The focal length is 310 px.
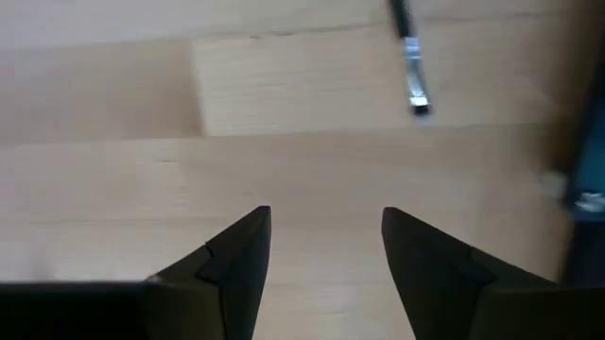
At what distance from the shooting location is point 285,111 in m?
0.15

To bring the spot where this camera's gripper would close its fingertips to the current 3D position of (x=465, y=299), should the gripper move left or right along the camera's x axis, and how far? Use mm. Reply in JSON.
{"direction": "right", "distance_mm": 23}

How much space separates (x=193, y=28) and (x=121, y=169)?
0.281 ft

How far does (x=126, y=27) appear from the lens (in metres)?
0.14

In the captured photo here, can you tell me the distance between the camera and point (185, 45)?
14.3 cm

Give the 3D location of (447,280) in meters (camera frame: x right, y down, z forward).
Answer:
(0.032, 0.025, 0.067)

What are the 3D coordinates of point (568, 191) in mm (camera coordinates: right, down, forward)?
(118, 10, 134)

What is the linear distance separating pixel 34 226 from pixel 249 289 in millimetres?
182

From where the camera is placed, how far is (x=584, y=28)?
13.1 cm

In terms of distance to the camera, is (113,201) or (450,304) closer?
(450,304)

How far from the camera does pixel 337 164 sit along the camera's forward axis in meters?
0.16

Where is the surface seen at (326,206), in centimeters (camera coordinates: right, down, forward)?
(1.4, 2.1, 16.8)

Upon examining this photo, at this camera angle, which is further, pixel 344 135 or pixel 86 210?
pixel 86 210

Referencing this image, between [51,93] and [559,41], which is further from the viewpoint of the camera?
[51,93]

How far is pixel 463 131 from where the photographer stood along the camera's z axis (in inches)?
5.90

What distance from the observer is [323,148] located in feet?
0.52

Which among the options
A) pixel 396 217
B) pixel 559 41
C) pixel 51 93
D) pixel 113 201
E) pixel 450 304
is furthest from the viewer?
pixel 113 201

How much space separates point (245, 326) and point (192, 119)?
0.361 feet

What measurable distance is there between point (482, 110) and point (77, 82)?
0.20 m

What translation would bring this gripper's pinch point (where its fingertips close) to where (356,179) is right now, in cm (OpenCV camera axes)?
(1.9, -1.2, 5.3)

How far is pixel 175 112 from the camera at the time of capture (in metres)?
0.15

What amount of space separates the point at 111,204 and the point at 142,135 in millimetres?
49

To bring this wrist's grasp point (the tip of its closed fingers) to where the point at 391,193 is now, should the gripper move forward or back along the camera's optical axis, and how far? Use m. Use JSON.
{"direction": "forward", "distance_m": 0.054}

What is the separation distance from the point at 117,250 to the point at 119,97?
95 mm

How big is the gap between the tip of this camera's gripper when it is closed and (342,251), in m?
0.08

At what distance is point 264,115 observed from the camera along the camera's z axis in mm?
153

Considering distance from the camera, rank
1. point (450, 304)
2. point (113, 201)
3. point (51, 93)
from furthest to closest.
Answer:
point (113, 201) > point (51, 93) > point (450, 304)
